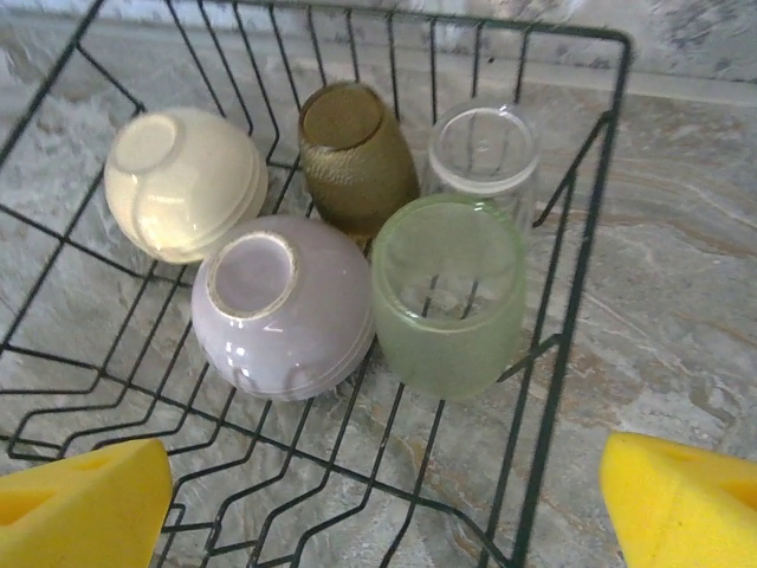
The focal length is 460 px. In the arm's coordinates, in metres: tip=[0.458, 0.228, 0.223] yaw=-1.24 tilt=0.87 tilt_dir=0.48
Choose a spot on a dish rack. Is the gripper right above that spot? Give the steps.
Dish rack: at (296, 28)
Going straight down, the gripper lands at: (444, 477)
Offset right in the picture ≈ -0.112 m
Offset up in the picture ≈ 0.393 m
Picture right, in the arm's axes = (cos(yaw), sin(yaw)) = (cos(-1.24), sin(-1.24)) = (0.325, -0.946)
Picture up, in the arm's axes = (-sin(yaw), cos(yaw)) = (0.946, 0.325)
Move = offset right * picture right + offset up * picture up = -0.112 * (0.325, -0.946) + 0.393 * (0.946, 0.325) = (0.335, 0.234) m
Target = tip + move = (0.458, 0.228) + (0.335, 0.234) = (0.793, 0.462) m
Distance to move = sqrt(0.335^2 + 0.234^2) = 0.409 m
Lined up (within 0.02 m)? 0.409 >= 0.02, so no
